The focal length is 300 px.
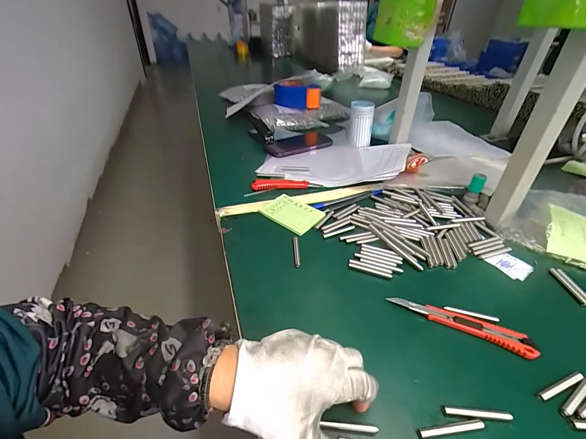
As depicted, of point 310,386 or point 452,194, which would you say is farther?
point 452,194

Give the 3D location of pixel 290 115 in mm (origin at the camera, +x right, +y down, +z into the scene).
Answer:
(-8, -307, 888)

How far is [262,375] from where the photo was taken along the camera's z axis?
230mm

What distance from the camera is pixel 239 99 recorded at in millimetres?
1079

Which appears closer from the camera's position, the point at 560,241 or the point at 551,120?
the point at 551,120

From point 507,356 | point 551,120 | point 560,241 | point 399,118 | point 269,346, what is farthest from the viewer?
point 399,118

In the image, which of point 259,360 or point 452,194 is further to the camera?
point 452,194

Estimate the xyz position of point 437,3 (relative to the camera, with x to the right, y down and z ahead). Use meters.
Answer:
(0.270, -0.402, 0.560)

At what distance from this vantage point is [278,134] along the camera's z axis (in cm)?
86.3

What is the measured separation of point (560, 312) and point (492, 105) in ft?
3.324

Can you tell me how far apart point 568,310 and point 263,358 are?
391 millimetres

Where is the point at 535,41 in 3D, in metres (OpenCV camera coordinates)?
(0.589, -0.433, 0.730)

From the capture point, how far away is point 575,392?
288 millimetres

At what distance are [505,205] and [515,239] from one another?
5.5cm

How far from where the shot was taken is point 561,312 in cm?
37.3

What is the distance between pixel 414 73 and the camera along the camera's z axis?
0.639 metres

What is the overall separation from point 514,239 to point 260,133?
64.5 centimetres

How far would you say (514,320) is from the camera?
1.165ft

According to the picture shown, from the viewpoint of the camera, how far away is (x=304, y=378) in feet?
0.754

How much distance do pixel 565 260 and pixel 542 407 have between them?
0.843ft

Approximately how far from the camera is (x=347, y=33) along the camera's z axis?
1.721 m

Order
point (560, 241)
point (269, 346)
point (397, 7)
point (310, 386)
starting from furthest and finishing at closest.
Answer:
point (397, 7) > point (560, 241) > point (269, 346) > point (310, 386)

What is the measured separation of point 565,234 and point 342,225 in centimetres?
33.1
